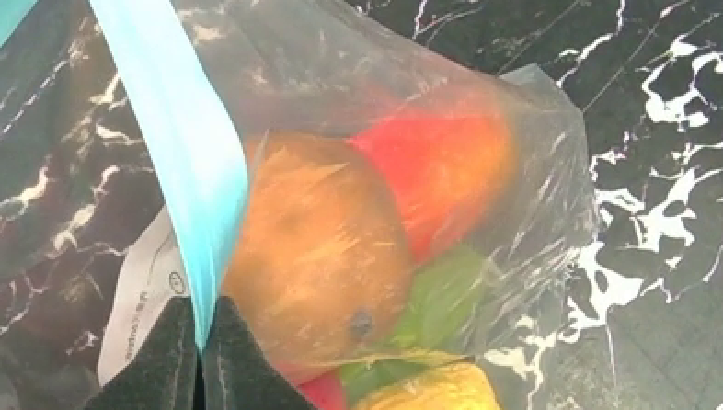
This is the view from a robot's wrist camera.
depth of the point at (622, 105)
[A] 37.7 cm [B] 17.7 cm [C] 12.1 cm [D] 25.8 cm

A

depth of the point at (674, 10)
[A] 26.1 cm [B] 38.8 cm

B

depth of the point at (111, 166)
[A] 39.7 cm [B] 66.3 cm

A

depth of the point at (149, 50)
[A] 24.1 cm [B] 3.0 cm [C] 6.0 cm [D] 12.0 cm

D

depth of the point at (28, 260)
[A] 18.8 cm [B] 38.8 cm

B

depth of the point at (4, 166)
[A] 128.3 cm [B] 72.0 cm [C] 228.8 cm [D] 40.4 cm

D

